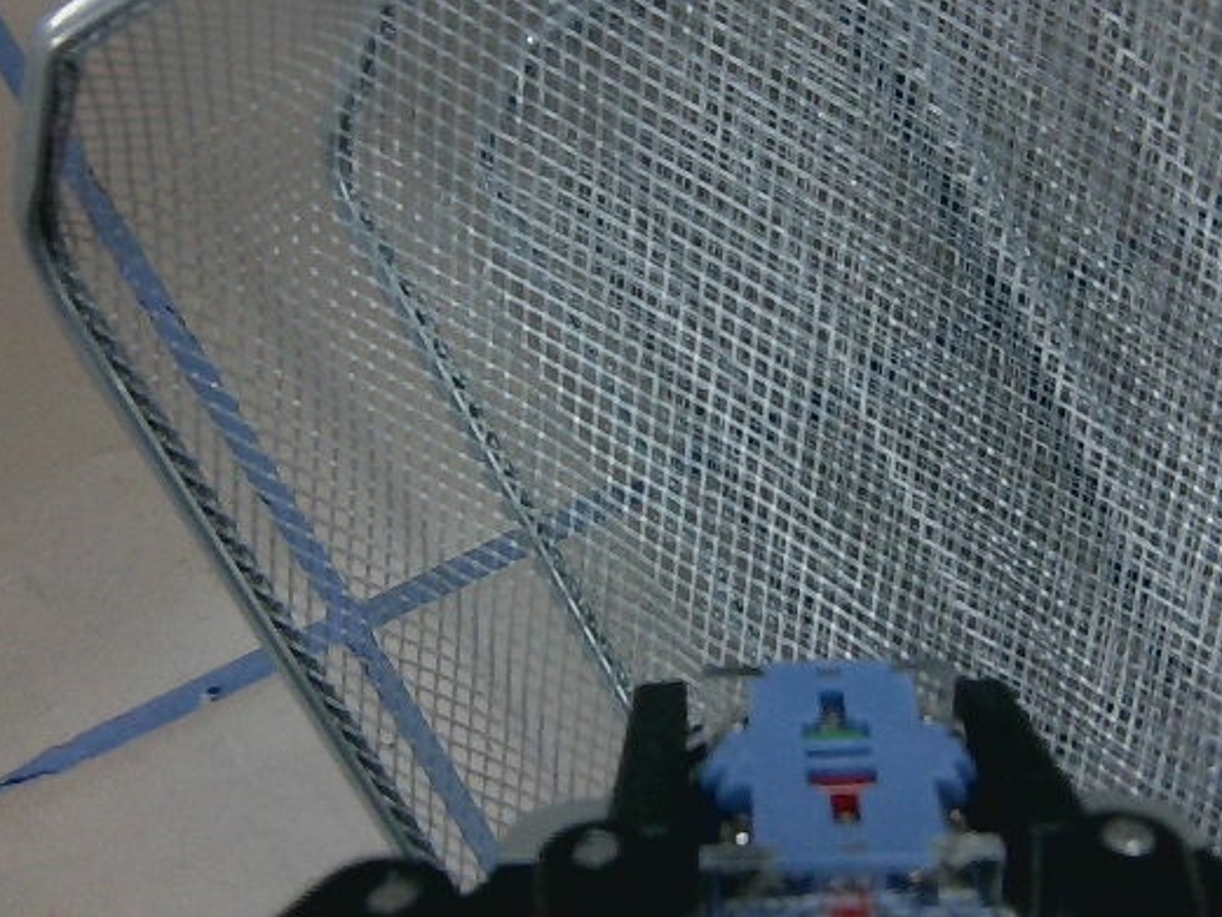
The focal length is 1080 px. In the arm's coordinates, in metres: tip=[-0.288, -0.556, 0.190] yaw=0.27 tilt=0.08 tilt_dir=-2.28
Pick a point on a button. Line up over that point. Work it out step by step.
Button: pixel (833, 775)
Going straight down, the gripper lands at: (819, 483)
Offset right in the picture ≈ 0.002 m
Offset up in the picture ≈ 0.011 m (measured parallel to the ground, though from here the point appears below the landing spot)
Picture right, in the arm's axes = (cos(yaw), sin(yaw)) = (cos(0.27), sin(0.27)) = (0.964, 0.267)
Picture up, in the arm's axes = (-sin(yaw), cos(yaw)) = (-0.267, 0.964)
Move = offset right × picture right + offset up × picture up = 0.002 × (0.964, 0.267) + 0.011 × (-0.267, 0.964) = (-0.001, 0.011) m
Goal = tip + move = (-0.288, -0.556) + (-0.001, 0.011) = (-0.289, -0.545) m
Length of the move = √((-0.001)² + 0.011²) = 0.011 m
Lined up already (within 0.02 m)? 0.011 < 0.02, so yes
